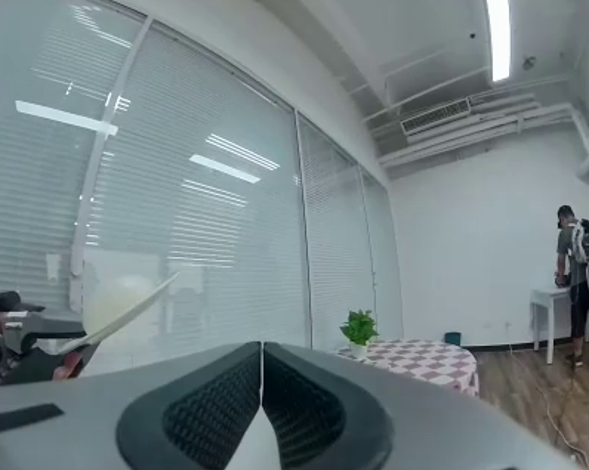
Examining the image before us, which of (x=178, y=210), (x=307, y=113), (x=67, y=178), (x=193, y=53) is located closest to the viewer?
(x=67, y=178)

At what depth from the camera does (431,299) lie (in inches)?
112.12

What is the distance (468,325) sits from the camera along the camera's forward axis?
252.2 centimetres

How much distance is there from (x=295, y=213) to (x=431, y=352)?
1.105 metres

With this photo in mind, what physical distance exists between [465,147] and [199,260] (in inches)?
152.10

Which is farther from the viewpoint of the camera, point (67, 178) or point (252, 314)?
point (252, 314)

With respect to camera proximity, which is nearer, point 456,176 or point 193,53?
point 193,53

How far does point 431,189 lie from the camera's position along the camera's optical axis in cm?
310.1

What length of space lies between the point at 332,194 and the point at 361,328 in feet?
3.398

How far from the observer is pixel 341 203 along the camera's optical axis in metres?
1.859

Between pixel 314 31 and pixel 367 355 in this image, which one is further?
pixel 314 31

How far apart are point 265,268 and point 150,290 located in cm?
54.2

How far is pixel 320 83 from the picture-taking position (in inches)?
82.36

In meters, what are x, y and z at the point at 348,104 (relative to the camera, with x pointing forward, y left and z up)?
(2.689, -0.733, 1.703)

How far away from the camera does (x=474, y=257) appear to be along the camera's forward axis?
263.4 centimetres

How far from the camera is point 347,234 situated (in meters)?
1.831

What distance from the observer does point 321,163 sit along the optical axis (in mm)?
1725

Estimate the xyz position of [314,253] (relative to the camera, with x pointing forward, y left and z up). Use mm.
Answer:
(1396, -125, -115)

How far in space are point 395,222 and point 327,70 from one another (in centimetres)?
231.2

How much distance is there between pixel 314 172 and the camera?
1605mm

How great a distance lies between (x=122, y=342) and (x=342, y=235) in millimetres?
1559

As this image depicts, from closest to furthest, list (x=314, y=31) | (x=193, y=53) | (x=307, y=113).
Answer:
1. (x=193, y=53)
2. (x=307, y=113)
3. (x=314, y=31)

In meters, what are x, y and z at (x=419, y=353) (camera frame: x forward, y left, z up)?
(1.078, -0.695, -0.642)
